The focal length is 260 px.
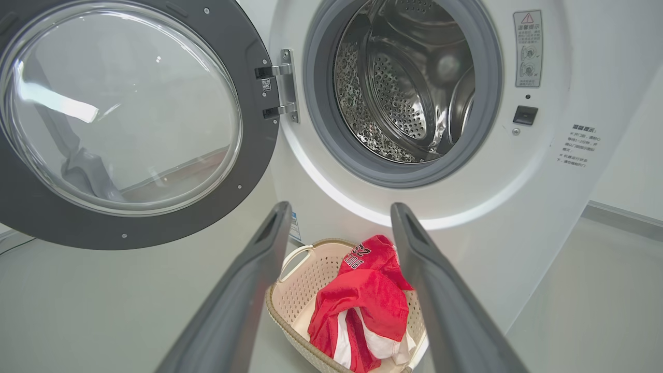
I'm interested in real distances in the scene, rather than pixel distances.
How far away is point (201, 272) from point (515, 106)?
726 mm

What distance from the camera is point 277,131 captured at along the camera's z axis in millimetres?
474

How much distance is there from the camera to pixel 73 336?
546mm

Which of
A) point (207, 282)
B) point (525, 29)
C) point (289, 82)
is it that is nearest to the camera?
point (525, 29)

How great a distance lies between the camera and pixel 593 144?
24.1cm

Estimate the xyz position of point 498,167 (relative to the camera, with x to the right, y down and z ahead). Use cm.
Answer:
(21.4, -2.4, 31.9)

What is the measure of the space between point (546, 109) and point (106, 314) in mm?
910

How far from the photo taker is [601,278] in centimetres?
58.0

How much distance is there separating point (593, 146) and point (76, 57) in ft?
1.80

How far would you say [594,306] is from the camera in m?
0.53

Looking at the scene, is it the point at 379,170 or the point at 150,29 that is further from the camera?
the point at 379,170

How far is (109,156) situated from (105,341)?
0.48m

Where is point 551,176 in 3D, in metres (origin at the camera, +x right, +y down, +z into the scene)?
(0.248, -0.011, 0.276)

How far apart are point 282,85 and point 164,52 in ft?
0.58

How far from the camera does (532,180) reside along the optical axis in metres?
0.29

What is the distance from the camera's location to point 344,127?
506mm

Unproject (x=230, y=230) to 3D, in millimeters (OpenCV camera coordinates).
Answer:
(-297, 135, 777)

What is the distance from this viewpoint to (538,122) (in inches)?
10.68

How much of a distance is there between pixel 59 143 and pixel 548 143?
547 millimetres

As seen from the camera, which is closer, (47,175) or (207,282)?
(47,175)

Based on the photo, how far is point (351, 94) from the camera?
66.2 cm

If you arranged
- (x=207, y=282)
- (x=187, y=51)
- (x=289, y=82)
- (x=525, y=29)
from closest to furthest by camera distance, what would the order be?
(x=525, y=29) → (x=187, y=51) → (x=289, y=82) → (x=207, y=282)
